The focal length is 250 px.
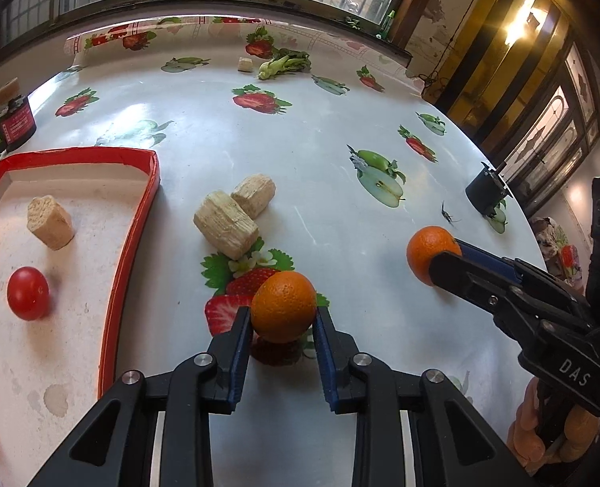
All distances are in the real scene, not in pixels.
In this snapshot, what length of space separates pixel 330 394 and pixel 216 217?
0.107m

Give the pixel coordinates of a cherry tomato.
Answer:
[28, 293]

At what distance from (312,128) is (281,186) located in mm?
116

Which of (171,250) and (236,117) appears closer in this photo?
(171,250)

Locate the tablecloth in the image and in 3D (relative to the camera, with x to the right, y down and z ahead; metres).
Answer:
[302, 148], at (0.004, -0.096, 0.235)

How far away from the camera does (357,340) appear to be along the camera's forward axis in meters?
0.145

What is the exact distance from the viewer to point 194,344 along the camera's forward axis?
114 mm

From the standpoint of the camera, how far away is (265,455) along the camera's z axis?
0.302ft

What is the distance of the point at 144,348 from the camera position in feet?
0.337

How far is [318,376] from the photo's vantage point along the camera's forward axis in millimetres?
126

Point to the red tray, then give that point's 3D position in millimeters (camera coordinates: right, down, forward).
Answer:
(129, 243), at (-85, 0, 102)

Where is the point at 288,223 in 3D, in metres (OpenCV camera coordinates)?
(-0.008, -0.014, 0.177)

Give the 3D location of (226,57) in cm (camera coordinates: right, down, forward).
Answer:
(-13.0, -35.7, 35.4)

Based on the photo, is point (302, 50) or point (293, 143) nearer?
point (293, 143)

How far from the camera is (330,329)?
9.6 centimetres

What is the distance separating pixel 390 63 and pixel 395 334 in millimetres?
637

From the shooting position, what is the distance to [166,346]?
0.108m

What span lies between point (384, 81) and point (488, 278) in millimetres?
616

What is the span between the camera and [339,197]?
21.1 cm

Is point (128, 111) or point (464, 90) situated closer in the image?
point (128, 111)
